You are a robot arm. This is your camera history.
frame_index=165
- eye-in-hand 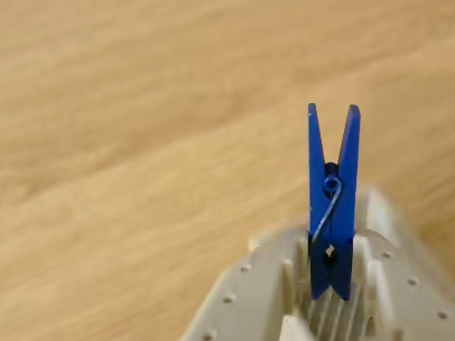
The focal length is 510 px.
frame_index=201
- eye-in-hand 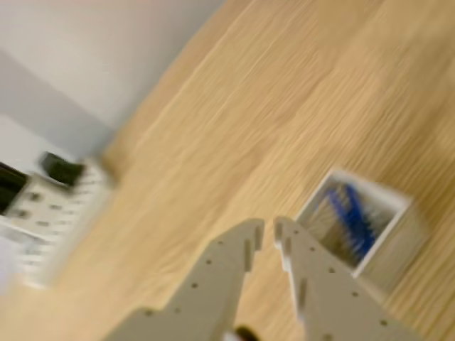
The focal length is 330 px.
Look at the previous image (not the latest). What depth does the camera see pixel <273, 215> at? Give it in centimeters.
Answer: 23.0
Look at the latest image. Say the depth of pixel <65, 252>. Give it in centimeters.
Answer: 38.9
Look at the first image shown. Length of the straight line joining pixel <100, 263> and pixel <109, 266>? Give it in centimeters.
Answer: 0.5
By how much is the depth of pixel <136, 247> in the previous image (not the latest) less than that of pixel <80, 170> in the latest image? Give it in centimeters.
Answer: 19.3
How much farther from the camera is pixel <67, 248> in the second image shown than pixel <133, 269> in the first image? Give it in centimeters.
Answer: 16.6
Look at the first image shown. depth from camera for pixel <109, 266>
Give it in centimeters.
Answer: 22.5
